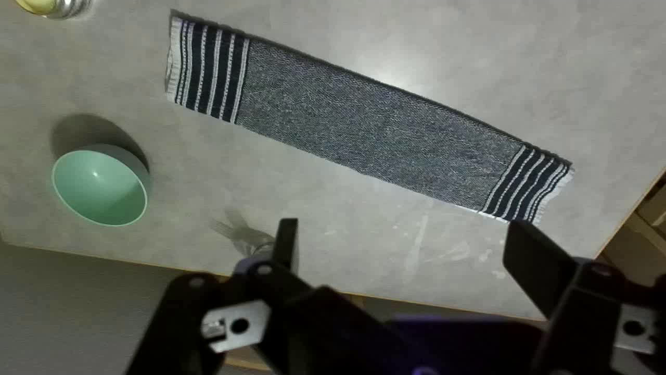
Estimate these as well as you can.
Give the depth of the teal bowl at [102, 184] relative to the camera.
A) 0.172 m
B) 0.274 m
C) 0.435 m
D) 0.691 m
D

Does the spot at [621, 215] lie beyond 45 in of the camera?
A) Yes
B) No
B

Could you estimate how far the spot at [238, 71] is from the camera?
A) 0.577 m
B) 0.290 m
A

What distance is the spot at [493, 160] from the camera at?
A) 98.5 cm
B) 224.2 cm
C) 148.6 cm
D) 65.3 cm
D

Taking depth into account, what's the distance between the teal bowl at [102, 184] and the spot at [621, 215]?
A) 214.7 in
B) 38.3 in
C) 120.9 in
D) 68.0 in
B

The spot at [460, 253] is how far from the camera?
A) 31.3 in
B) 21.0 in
A

